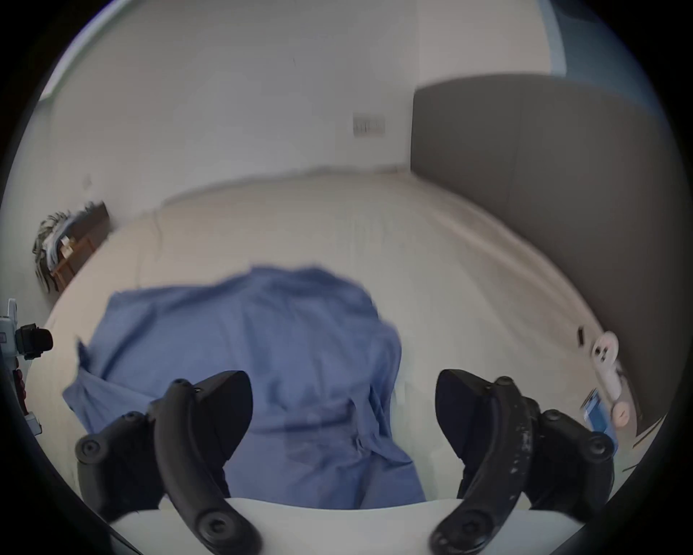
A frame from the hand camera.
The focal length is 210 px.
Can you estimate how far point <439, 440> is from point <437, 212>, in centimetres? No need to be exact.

~56 cm

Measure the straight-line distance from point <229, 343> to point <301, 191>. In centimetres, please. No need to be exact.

~61 cm

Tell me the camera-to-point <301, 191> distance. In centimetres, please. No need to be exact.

~70 cm

